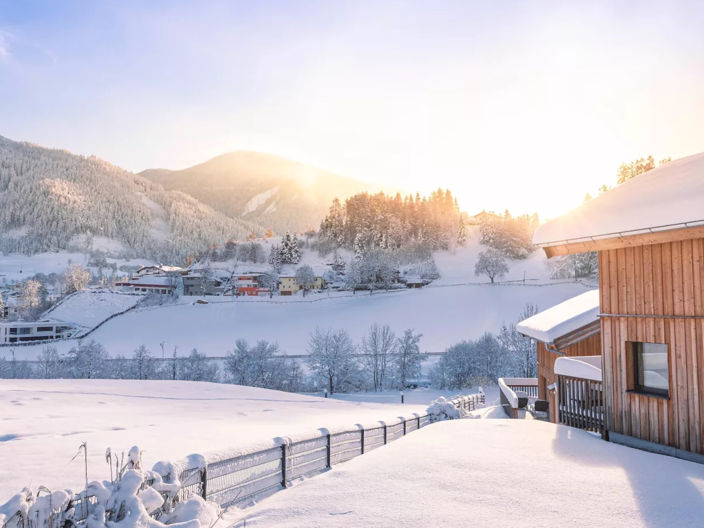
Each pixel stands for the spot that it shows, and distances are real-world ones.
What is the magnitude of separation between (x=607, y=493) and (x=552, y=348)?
9411mm

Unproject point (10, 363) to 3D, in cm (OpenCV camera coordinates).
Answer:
(-3401, 992, 4977)

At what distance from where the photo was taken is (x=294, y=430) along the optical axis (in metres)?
11.8

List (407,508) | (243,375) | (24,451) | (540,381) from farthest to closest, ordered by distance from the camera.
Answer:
(243,375) > (540,381) > (24,451) > (407,508)

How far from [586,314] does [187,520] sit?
12.0 meters

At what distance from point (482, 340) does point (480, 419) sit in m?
37.7

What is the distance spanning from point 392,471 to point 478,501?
144cm

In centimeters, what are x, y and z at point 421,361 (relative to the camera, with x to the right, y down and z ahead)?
(712, 999, 4978)

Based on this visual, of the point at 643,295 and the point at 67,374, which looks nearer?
the point at 643,295

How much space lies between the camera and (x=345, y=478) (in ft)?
20.2

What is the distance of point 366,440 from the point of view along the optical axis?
10078mm

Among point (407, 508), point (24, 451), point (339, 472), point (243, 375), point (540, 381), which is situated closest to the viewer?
point (407, 508)

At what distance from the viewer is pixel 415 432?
9.87 m

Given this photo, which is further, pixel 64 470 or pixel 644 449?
pixel 644 449

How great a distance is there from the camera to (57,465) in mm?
7044

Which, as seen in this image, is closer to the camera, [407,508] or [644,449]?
[407,508]

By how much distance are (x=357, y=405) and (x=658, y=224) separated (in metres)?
18.1

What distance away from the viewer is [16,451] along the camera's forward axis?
7779 millimetres

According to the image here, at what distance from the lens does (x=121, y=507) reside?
423cm

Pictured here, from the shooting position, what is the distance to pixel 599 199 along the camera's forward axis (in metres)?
9.20

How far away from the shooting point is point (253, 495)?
6187 mm

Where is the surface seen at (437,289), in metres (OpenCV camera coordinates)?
(13.61, 4.05, 76.49)

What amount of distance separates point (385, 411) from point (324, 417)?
16.0 ft
